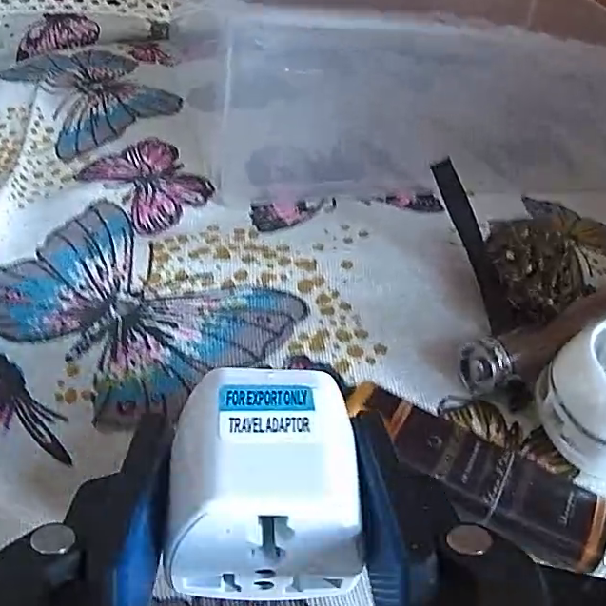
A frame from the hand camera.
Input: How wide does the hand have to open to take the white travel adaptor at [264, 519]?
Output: 31 mm
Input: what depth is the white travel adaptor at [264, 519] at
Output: 86 mm
